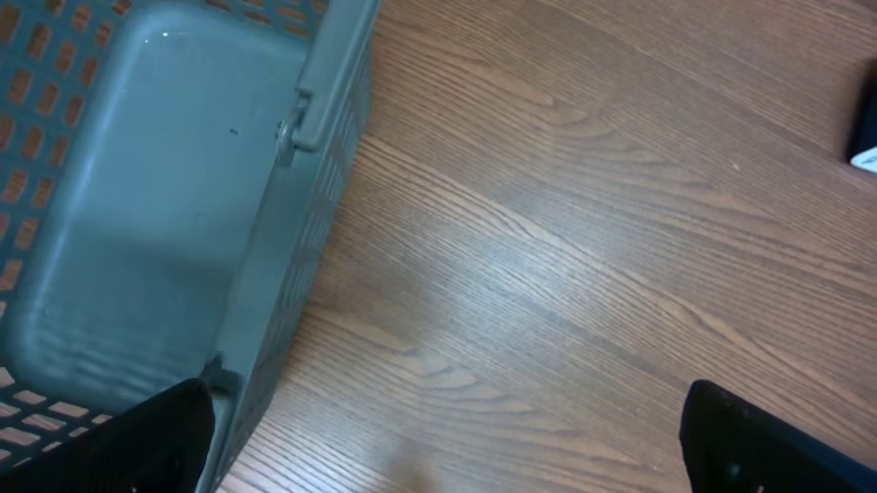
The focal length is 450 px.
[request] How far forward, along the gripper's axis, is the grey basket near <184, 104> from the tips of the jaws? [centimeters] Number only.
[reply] 35.8
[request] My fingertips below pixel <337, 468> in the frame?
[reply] nope
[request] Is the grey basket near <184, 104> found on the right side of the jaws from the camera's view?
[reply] nope
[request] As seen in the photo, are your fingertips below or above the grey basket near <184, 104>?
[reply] below
